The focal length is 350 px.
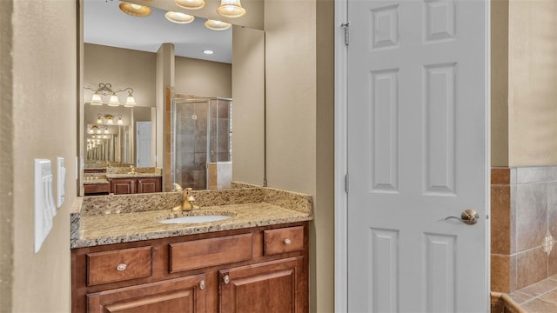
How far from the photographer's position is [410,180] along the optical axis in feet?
5.93

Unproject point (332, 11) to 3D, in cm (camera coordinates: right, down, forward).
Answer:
(31, -84, 204)

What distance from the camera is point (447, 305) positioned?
171 centimetres

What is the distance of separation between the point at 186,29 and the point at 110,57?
512 mm

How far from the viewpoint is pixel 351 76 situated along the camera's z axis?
1.99 m

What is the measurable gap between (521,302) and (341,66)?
141 centimetres

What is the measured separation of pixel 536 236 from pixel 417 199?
55 cm

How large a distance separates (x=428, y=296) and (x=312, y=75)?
133 centimetres

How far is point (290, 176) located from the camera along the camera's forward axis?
88.6 inches

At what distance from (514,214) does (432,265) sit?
17.2 inches

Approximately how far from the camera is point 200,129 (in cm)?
238

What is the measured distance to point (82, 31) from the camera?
1.98m

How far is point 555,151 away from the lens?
5.82 feet

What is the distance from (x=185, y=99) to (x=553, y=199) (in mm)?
2147

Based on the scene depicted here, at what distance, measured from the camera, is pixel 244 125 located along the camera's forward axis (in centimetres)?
253

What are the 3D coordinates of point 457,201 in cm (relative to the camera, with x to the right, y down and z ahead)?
(86, 21, 169)

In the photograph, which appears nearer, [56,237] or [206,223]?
[56,237]

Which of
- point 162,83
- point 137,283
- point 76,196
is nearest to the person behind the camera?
point 137,283

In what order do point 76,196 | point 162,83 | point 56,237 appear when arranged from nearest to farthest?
point 56,237 → point 76,196 → point 162,83

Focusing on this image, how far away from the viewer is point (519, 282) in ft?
5.26

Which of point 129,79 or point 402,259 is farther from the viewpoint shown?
point 129,79

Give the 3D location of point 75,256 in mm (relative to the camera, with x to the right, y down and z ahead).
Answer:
(-834, 412, 1448)

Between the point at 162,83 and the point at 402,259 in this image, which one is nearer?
the point at 402,259
